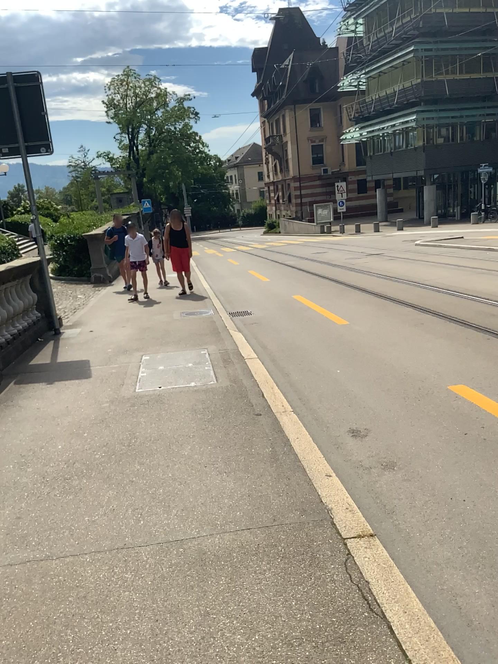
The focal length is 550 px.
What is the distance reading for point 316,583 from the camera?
2.19 metres

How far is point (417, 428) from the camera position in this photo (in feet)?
12.7

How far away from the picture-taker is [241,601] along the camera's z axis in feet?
6.93

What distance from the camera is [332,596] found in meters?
2.11

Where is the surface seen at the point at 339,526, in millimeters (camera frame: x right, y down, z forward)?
(424, 931, 2557)

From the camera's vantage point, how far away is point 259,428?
383 centimetres

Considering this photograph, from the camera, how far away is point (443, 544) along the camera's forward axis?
2492 millimetres

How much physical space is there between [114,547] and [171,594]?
0.47 metres

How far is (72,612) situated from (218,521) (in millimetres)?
781

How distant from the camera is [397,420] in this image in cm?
402

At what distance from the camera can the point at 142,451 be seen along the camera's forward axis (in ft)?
11.8

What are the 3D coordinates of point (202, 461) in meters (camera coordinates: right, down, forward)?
(-0.28, 0.84, 3.38)

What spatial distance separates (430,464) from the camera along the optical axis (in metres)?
3.29

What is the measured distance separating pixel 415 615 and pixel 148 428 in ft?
8.00

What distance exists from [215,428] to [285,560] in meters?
1.64

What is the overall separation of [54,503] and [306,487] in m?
1.36

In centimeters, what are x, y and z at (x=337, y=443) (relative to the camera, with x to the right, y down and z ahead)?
(60, 80, 374)
